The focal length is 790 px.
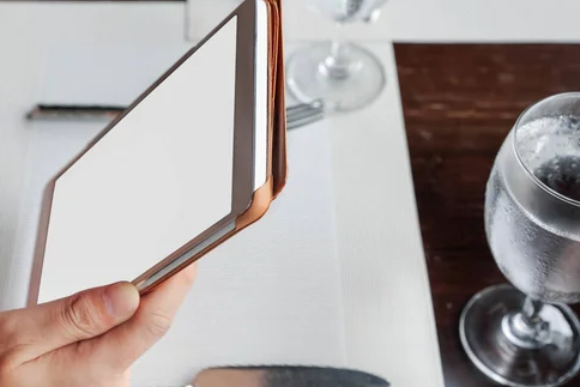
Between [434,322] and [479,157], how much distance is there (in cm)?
13

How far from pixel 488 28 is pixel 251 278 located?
0.28 m

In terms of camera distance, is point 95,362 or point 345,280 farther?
point 345,280

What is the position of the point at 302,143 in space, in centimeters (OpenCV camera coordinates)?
(1, -3, 53)

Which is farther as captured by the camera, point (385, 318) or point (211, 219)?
point (385, 318)

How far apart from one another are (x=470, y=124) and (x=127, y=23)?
0.27m

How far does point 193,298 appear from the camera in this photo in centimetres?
46

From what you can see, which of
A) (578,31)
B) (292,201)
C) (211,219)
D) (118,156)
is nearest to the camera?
(211,219)

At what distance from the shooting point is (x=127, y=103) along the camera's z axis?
1.80ft

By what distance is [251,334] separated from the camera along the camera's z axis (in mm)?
444

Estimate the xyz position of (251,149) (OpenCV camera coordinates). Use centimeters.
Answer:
(-2, -2, 32)

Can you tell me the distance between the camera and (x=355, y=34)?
60 centimetres

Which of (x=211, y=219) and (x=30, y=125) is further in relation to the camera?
(x=30, y=125)

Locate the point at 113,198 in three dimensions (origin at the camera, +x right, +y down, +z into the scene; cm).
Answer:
(-9, 0, 40)

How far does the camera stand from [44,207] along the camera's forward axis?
460 millimetres

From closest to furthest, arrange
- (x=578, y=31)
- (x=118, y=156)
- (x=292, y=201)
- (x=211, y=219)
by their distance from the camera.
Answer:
(x=211, y=219) < (x=118, y=156) < (x=292, y=201) < (x=578, y=31)

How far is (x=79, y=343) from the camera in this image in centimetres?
39

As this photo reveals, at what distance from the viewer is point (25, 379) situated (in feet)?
1.26

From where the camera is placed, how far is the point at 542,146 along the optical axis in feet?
1.40

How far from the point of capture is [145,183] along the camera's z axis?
38 centimetres

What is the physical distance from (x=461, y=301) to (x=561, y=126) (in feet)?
0.38

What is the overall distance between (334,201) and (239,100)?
172 mm

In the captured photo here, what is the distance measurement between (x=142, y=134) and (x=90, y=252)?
0.21 feet
